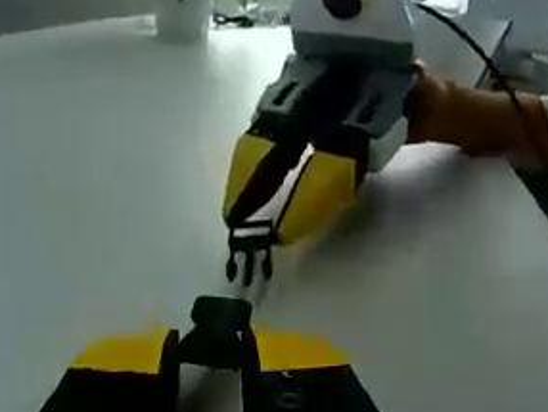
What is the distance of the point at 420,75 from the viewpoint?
25.3 cm

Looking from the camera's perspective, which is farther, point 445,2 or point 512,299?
point 445,2

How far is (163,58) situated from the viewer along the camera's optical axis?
60.9cm

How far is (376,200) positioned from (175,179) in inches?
5.04

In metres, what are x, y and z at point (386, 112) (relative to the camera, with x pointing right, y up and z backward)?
(0.060, 0.047, -0.204)

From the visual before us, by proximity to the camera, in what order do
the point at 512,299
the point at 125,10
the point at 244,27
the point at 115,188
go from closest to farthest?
the point at 512,299
the point at 115,188
the point at 244,27
the point at 125,10

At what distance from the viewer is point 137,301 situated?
0.154 m

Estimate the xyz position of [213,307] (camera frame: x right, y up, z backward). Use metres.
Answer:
(-0.018, -0.033, -0.126)

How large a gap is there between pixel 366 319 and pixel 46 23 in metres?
2.977

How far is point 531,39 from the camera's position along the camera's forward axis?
6.273 feet

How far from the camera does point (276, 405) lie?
0.079m

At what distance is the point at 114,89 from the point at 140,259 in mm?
315

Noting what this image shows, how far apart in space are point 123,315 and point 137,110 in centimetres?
26.7

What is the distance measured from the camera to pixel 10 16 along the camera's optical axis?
2302mm

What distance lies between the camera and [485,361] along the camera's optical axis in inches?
5.54

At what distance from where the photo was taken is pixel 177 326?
0.479 feet

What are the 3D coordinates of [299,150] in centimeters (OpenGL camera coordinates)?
(1.5, 3.0, -22.4)

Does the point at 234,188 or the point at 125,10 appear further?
the point at 125,10

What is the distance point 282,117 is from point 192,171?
0.083m

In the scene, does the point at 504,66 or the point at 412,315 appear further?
the point at 504,66

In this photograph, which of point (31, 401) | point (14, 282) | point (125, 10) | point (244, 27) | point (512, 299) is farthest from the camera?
point (125, 10)

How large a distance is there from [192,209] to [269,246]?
0.066m

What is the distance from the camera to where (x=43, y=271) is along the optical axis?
15.7 centimetres
